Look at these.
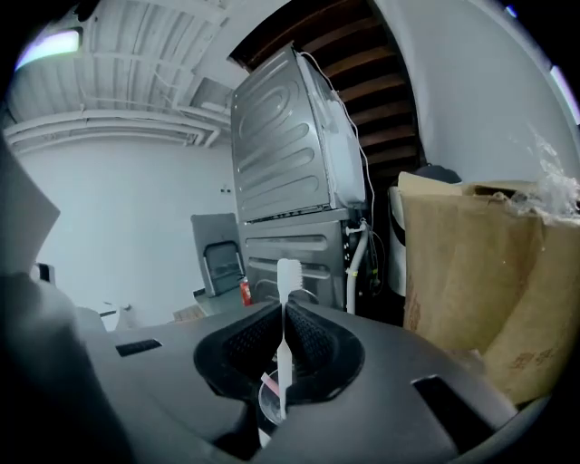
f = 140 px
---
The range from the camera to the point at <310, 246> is 42.6 cm.
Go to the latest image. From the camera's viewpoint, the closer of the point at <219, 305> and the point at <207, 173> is the point at <219, 305>.
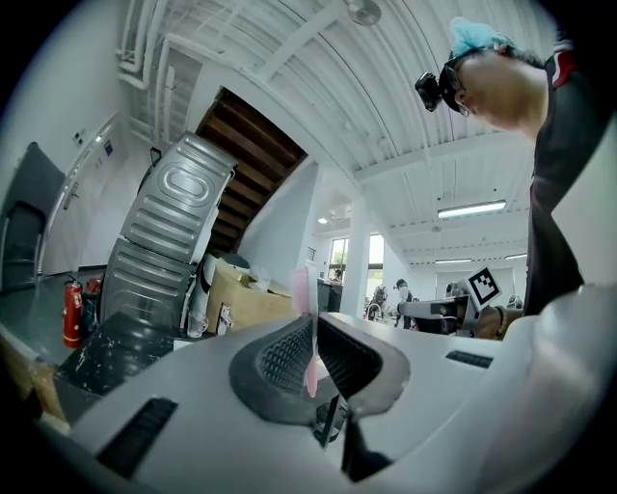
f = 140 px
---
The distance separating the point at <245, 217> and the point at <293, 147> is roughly 127.8 cm.
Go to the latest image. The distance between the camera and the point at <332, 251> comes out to 417.9 cm.
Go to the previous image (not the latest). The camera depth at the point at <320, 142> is 36.4 cm.
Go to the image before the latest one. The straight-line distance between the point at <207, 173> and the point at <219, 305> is 179.9 cm.
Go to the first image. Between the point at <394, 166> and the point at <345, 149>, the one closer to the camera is the point at <345, 149>.
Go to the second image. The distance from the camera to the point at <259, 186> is 190.4 cm.
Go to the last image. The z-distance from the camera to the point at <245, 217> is 219.7 cm.
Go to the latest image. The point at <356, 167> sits 190.3 cm from the camera.
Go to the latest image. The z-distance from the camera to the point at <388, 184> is 203.8 cm.
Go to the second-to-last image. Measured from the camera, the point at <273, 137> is 45.3 cm away.
